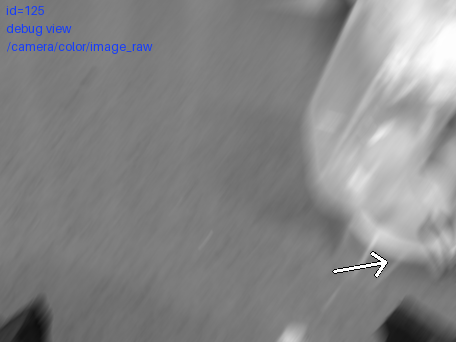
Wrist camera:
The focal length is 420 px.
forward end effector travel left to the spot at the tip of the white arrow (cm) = 11.0
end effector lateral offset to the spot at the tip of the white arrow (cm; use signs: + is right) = 10.6
